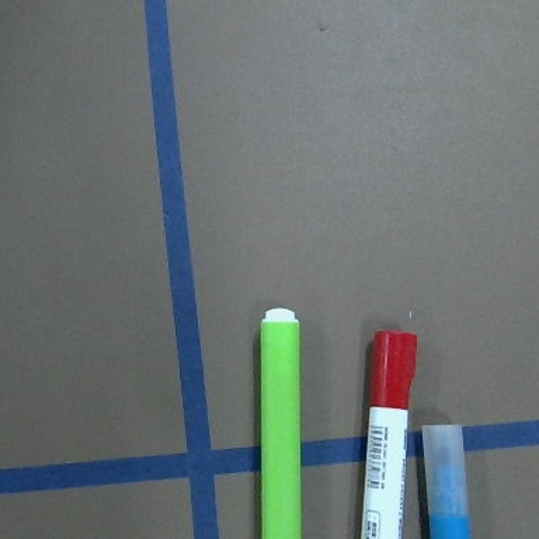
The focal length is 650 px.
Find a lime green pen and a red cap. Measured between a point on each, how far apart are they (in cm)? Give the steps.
Lime green pen: at (281, 402), depth ~ 25.6 cm
Red cap: at (393, 345), depth ~ 25.9 cm
Difference in the image plane ~ 5.0 cm
Depth difference = 25.9 - 25.6 = 0.3 cm
Distance = sqrt(difference in the image plane**2 + depth difference**2) = sqrt(5.0**2 + 0.3**2) = 5.0 cm
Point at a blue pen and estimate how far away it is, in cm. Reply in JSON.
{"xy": [444, 441], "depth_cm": 25.5}
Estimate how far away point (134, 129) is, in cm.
28.8
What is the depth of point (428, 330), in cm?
27.2
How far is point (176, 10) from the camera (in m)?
0.295
